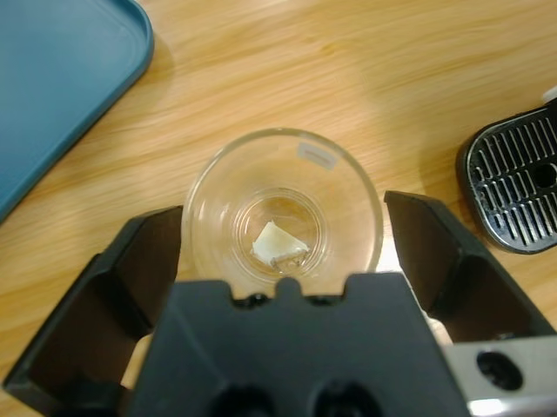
<question>Is it more than 350 mm from the camera to the spot at pixel (519, 48)? Reply YES or NO.</question>
<answer>NO</answer>
<question>What's the depth of the spot at pixel (61, 108) in this frame?</question>
<answer>approximately 171 mm</answer>
<question>From the camera, how far is the spot at pixel (445, 188)?</question>
<answer>approximately 182 mm</answer>
<question>How far into the scene is the spot at pixel (400, 16), counting from the camera?</question>
<answer>approximately 191 mm</answer>
<question>What's the depth to the spot at pixel (35, 38)?</question>
<answer>approximately 174 mm</answer>
